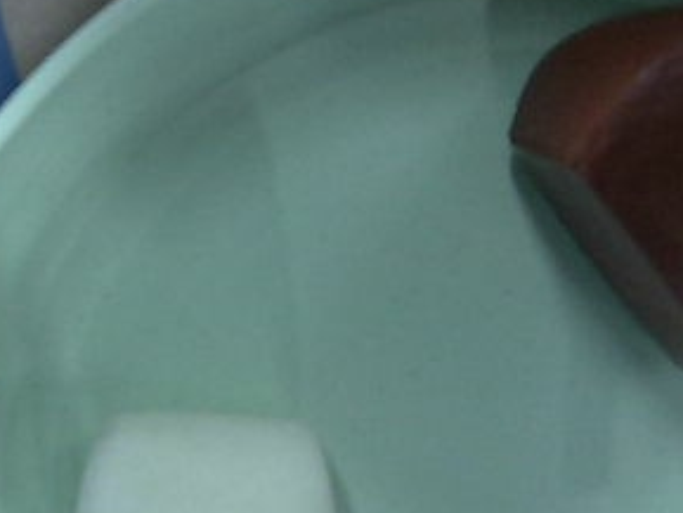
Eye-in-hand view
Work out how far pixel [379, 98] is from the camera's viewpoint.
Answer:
Around 16.3 centimetres.
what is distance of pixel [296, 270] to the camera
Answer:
Around 16.8 centimetres.
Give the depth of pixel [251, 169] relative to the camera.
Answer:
Around 16.2 centimetres.
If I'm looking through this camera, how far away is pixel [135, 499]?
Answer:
Around 14.5 centimetres.
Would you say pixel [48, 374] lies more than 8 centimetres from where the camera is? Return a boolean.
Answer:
True
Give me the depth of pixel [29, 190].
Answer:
Around 14.3 centimetres.
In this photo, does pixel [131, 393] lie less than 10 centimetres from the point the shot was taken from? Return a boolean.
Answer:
False
